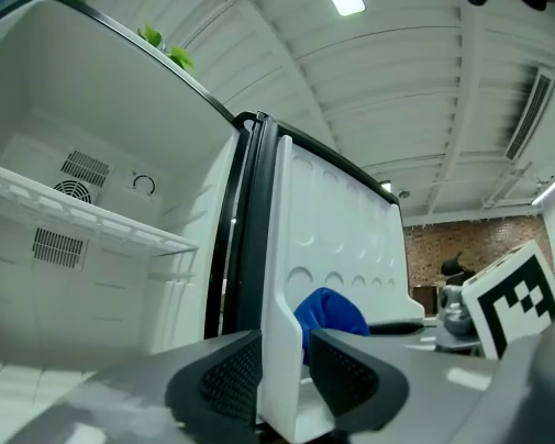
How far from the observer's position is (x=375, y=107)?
1603mm

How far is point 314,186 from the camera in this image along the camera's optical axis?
0.861 ft

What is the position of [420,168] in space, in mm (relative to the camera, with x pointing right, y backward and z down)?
(2324, -2215, -956)

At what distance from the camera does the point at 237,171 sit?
236mm

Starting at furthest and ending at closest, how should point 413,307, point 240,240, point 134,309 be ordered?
point 413,307 → point 134,309 → point 240,240

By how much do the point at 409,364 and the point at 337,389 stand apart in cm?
4.2

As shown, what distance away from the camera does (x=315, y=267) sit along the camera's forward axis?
21.3cm

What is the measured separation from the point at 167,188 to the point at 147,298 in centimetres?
23.6

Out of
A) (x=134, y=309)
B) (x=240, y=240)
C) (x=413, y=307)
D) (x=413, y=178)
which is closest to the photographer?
(x=240, y=240)

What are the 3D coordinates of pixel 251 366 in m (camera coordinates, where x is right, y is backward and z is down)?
(-0.017, -0.081, 0.091)

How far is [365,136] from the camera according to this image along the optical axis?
200.5cm

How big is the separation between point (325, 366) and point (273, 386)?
0.09 meters

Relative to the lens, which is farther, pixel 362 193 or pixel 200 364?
pixel 362 193

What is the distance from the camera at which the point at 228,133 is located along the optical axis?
0.838 ft

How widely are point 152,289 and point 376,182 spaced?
50.9 centimetres

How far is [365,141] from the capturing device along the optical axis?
2064 mm

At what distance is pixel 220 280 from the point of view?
17.4 centimetres

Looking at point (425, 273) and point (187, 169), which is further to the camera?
point (425, 273)

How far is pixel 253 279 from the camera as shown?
15.8cm

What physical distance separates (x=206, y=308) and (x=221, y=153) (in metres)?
0.22

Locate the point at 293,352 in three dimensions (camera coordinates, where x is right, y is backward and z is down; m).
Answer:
(0.014, -0.113, 0.108)

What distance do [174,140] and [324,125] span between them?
2.02 metres
